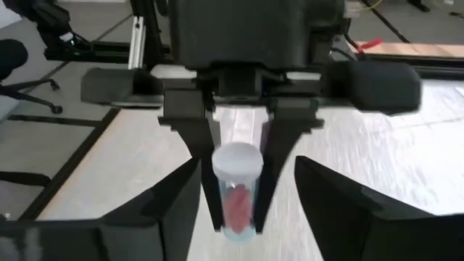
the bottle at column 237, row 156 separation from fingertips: 1.5 cm
